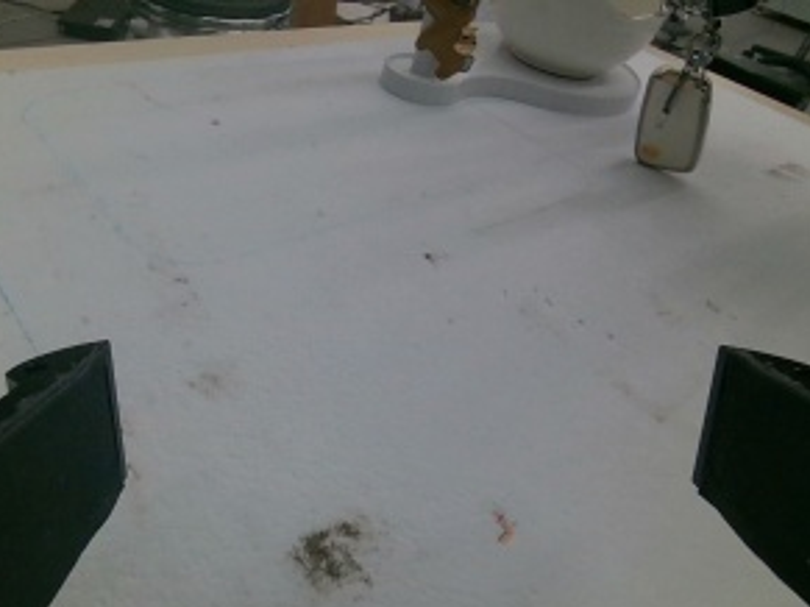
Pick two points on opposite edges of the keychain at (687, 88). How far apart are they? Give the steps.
Actual size ≈ 3.5 cm
Opposite edges: (650, 81), (710, 93)
Size in pixels = √((710 - 650)² + (93 - 81)²) = 61 px
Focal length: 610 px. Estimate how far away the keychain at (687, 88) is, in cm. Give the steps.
Depth = focal length × actual size / size in pixels = 610 × 3.5 / 61 = 35.0 cm
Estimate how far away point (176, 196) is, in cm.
28.5
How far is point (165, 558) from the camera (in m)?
0.162
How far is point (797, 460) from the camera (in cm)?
7.7
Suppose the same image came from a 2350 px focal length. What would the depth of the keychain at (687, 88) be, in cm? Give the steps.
Depth = focal length × actual size / size in pixels = 2350 × 3.5 / 61 = 134.8 cm
